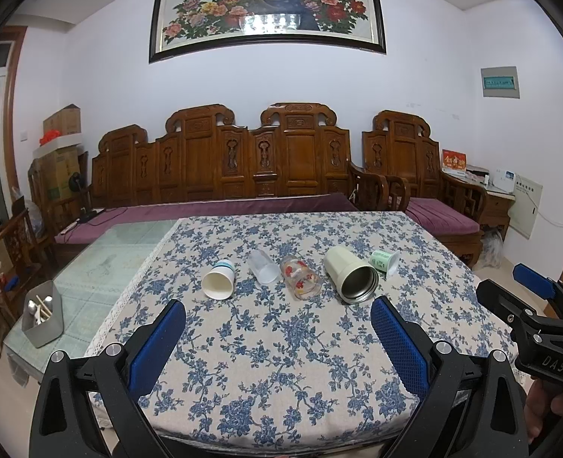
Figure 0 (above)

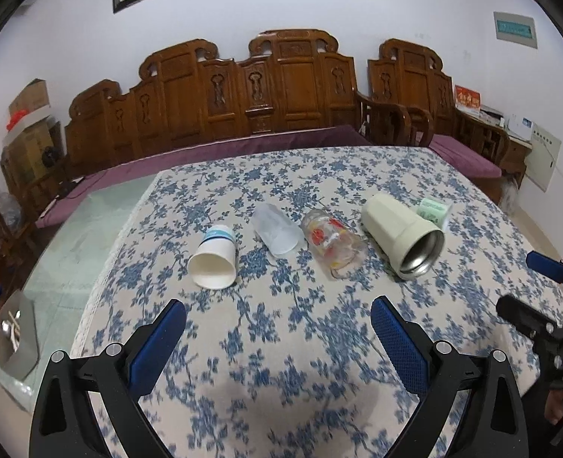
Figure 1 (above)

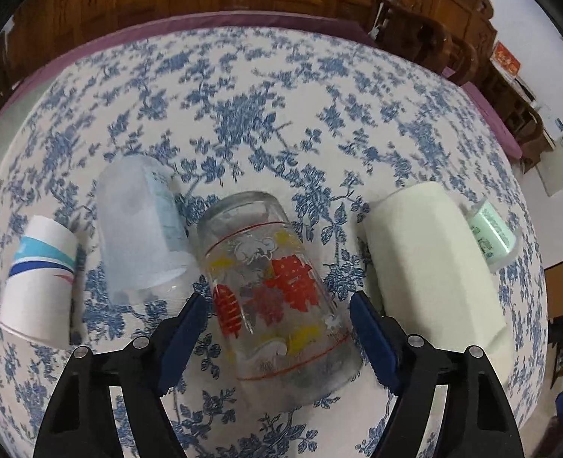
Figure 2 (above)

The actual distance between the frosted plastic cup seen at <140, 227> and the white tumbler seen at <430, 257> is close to 155 millimeters.
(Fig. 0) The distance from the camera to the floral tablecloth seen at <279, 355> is 347 millimeters.
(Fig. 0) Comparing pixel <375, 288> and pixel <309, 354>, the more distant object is pixel <375, 288>.
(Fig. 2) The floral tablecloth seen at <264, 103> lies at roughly 218 millimeters from the camera.
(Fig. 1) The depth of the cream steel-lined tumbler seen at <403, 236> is 278 millimeters.
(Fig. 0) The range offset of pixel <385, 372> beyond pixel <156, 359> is 224 millimeters.
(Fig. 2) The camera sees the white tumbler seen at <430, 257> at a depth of 106 millimeters.
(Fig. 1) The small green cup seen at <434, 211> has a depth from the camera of 363 millimeters.
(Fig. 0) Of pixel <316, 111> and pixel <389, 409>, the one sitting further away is pixel <316, 111>.
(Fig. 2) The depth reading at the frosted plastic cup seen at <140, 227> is 104 millimeters.
